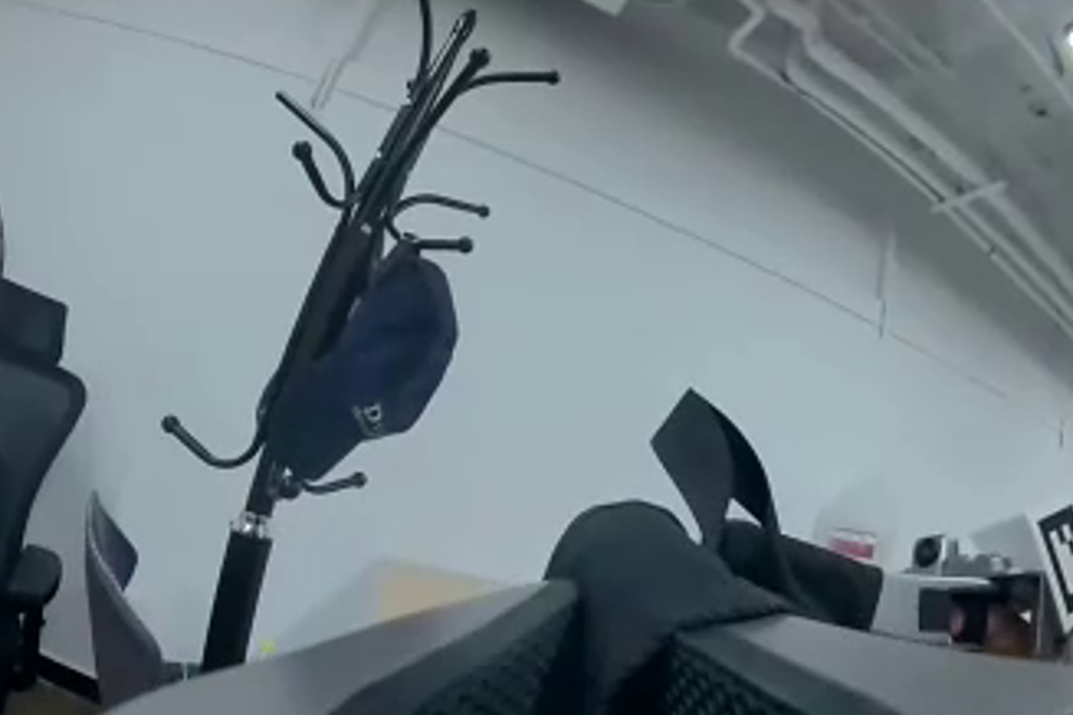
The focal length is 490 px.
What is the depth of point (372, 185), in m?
0.57
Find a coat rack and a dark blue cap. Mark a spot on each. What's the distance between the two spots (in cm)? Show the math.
Coat rack: pixel (323, 303), depth ≈ 53.7 cm
Dark blue cap: pixel (375, 346), depth ≈ 51.2 cm
Difference across the image ≈ 9.2 cm
Depth difference = 53.7 − 51.2 = 2.5 cm
Straight-line distance = √(difference across the image² + depth difference²) = √(9.2² + 2.5²) = 9.5 cm
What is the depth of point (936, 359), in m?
2.35
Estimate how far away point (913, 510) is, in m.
2.09
